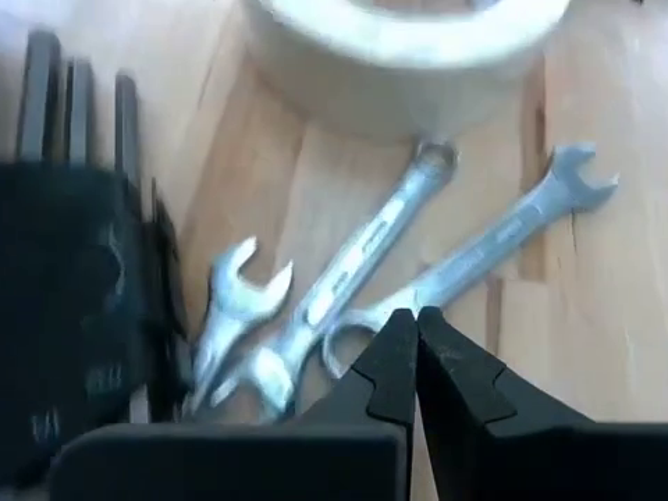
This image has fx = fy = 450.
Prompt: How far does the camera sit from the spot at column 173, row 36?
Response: 0.171 metres

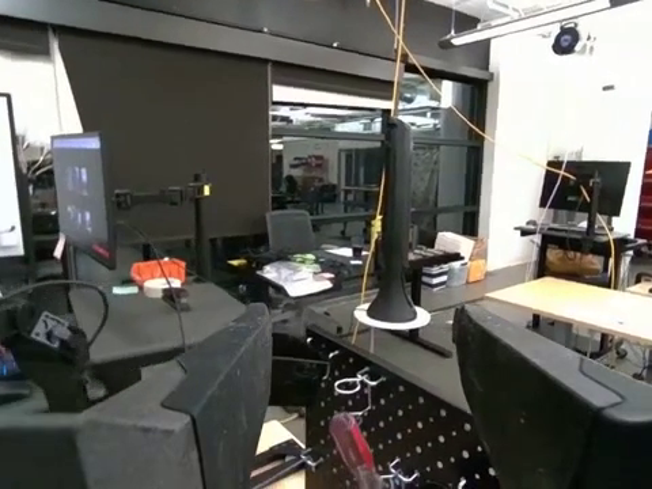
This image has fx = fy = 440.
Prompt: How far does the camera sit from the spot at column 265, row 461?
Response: 0.923 metres

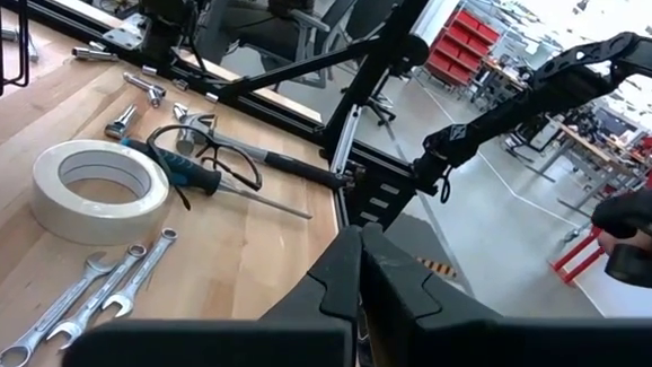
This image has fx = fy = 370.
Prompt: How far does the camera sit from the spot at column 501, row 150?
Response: 5.381 metres

